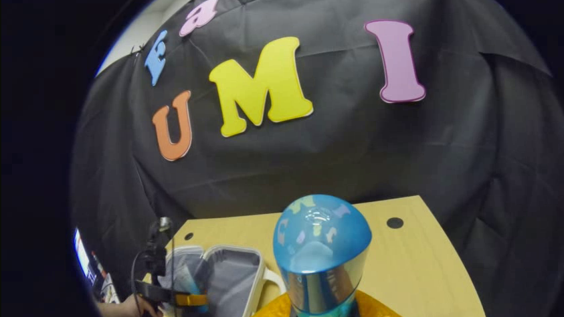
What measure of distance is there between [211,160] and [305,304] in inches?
34.01

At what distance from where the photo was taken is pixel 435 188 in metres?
0.668

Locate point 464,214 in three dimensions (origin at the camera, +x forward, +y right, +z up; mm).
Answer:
(677, 782, -223)

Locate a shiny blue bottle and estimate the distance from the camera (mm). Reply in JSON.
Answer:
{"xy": [322, 251], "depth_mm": 64}

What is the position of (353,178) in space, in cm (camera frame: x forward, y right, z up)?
(73.6, 24.9, -7.5)

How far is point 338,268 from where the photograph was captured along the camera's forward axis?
0.200 ft

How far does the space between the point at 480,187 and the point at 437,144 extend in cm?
32.3

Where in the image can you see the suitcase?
(232, 277)

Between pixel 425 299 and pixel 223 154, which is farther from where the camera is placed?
pixel 223 154

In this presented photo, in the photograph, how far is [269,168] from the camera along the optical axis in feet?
2.642

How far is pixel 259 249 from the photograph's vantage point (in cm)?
68.1

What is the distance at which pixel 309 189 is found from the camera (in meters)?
0.794

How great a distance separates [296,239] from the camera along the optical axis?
7.1 centimetres

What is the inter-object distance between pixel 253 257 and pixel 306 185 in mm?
351

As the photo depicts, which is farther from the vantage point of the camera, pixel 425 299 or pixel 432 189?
pixel 432 189

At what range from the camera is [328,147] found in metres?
0.709

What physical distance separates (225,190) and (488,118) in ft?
3.660

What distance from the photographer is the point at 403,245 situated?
1.610 ft

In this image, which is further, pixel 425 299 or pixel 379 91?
pixel 379 91
